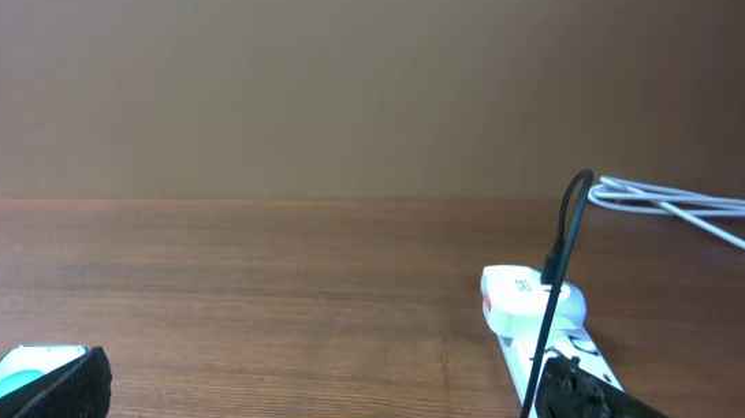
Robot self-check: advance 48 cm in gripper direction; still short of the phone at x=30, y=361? no
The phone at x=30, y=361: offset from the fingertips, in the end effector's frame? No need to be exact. left: 24 cm, then down: 18 cm, then forward: 20 cm
